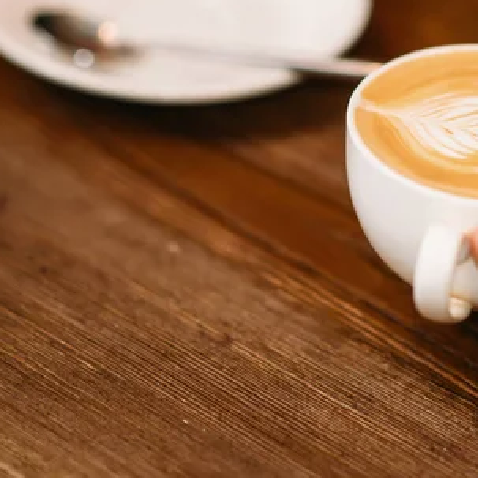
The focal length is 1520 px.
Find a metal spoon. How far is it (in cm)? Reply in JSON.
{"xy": [114, 49], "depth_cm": 60.5}
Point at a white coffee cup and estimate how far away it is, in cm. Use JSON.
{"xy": [433, 212], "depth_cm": 41.7}
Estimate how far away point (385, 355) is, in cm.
46.8
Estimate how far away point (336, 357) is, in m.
0.466
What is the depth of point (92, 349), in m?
0.465
